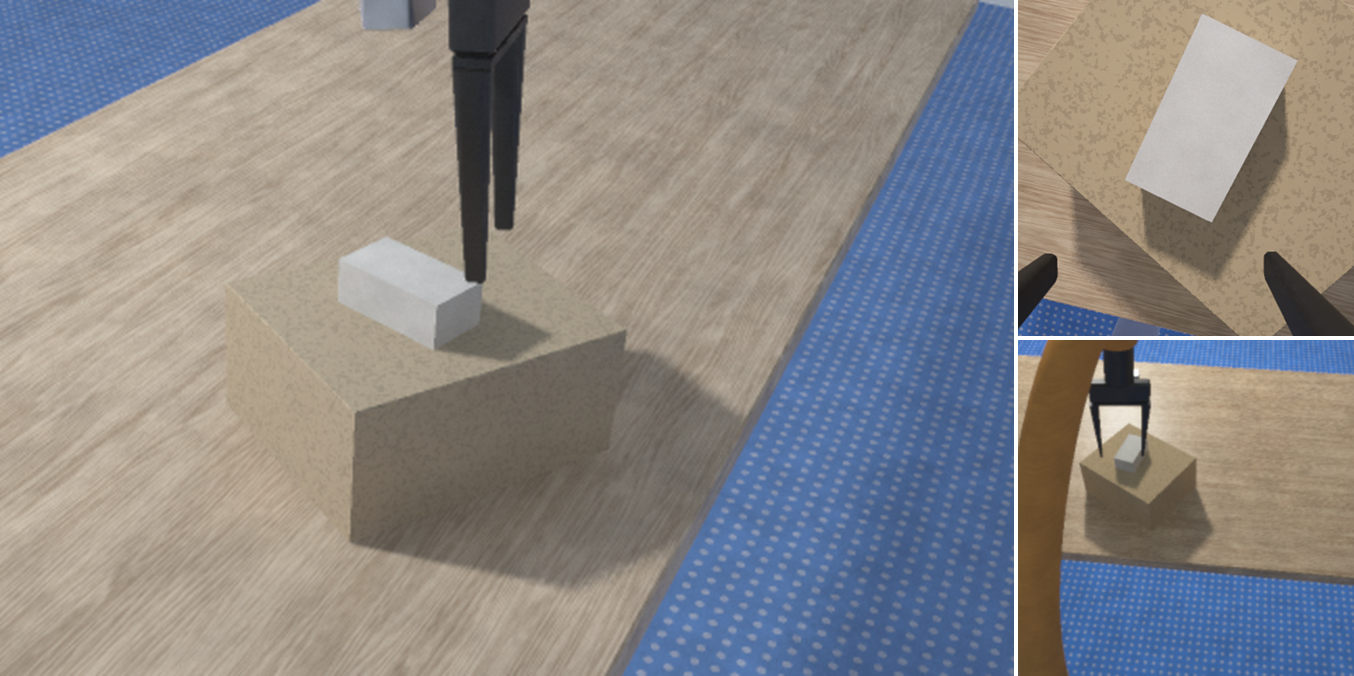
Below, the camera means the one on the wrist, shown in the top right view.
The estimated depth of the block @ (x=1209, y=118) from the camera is 6 in.
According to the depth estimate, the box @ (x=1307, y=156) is 7 in from the camera.
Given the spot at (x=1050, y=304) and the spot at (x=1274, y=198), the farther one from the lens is the spot at (x=1050, y=304).
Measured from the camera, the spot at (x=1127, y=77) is 7 in away.
